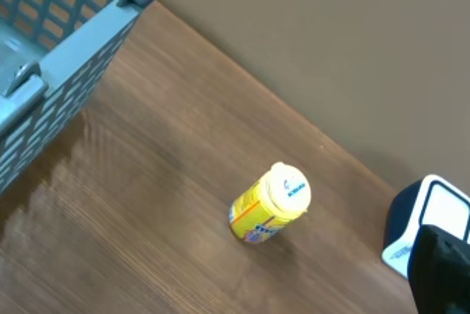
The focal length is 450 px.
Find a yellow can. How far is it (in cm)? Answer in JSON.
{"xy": [274, 201], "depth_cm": 47.1}
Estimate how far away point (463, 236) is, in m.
0.589
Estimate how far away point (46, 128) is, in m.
0.373
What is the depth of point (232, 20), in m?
0.722
